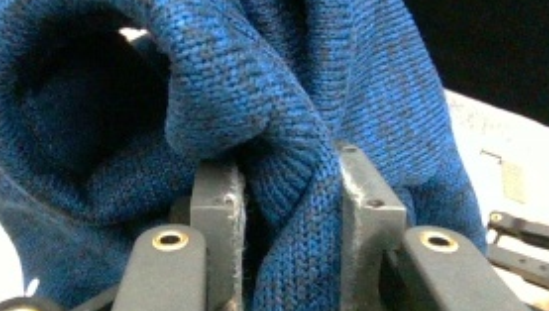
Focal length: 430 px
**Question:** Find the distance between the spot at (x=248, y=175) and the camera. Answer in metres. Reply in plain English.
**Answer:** The distance between the lens and the spot at (x=248, y=175) is 0.093 metres.

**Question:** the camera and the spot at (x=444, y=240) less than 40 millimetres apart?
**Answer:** No.

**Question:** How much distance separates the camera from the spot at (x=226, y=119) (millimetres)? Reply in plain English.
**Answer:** The spot at (x=226, y=119) appears at a camera distance of 80 millimetres.

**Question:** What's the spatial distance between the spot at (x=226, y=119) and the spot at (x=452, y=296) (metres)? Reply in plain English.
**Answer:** The vector from the spot at (x=226, y=119) to the spot at (x=452, y=296) has a length of 0.046 metres.

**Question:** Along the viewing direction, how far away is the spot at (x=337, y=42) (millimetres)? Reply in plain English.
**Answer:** In camera coordinates, the spot at (x=337, y=42) has a depth of 93 millimetres.

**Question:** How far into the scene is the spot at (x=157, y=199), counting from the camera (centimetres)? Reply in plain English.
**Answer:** Relative to the camera, the spot at (x=157, y=199) sits at a depth of 10.3 centimetres.

